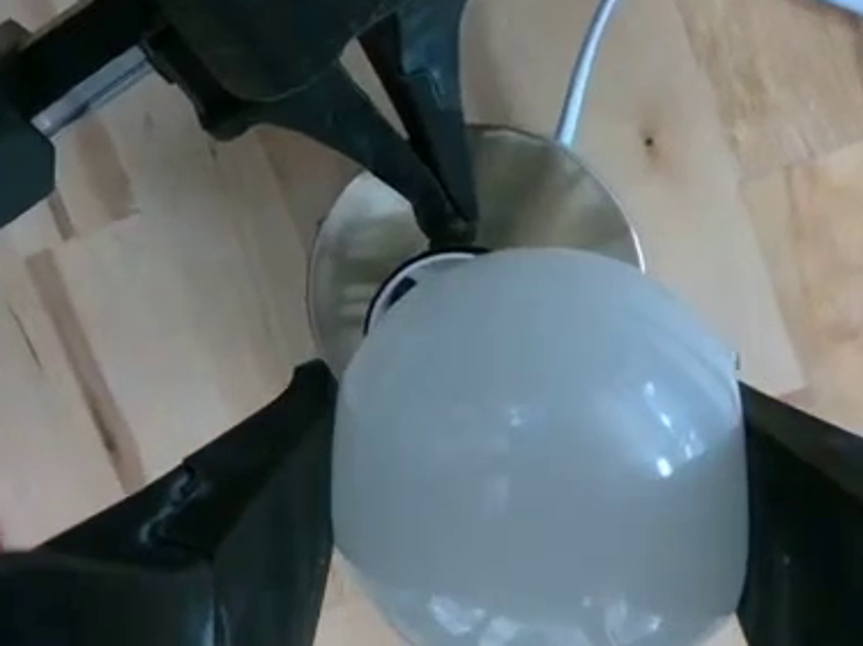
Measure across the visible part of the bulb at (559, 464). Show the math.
True size ≈ 4.8 cm
Opposite edges: (334, 464), (744, 464)
Apparent size = 744 − 334 = 410 px
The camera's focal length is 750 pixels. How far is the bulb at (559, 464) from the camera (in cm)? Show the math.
Depth = focal length × true size ÷ apparent size = 750 × 4.8 ÷ 410 = 8.8 cm
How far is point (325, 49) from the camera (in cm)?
10.2
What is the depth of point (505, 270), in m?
0.092
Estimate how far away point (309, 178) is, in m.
0.230
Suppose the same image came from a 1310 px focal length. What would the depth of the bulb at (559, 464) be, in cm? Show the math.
Depth = focal length × true size ÷ apparent size = 1310 × 4.8 ÷ 410 = 15.3 cm
